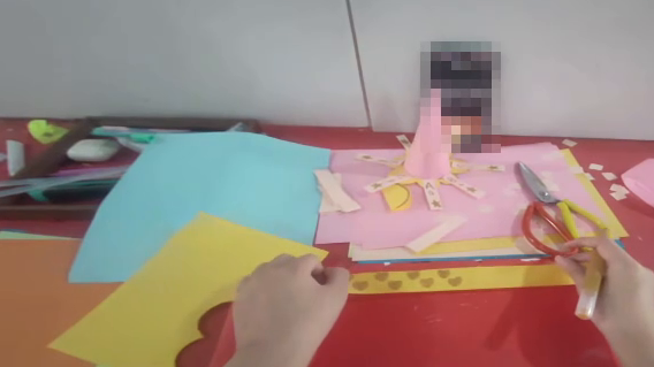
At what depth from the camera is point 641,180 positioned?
1.259 feet

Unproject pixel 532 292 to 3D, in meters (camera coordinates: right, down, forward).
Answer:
(0.187, 0.135, 0.296)

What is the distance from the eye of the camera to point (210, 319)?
356 millimetres

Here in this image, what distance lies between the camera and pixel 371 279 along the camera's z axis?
0.337 metres

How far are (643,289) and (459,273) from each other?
160 mm

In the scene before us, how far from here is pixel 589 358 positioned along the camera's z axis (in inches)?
9.35

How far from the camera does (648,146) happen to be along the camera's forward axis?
466 millimetres

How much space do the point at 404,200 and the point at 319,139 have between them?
19.8 cm

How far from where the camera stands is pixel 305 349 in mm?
259

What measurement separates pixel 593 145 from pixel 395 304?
17.56 inches

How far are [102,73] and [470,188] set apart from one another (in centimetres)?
51.7

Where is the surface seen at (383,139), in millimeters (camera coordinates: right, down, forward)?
(83, -87, 564)

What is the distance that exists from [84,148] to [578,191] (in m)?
0.626

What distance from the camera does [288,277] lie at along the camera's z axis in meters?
0.301

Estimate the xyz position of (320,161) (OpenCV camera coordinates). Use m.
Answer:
(-0.005, -0.037, 0.527)

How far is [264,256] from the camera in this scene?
0.400 m

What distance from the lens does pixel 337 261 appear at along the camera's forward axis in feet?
1.262
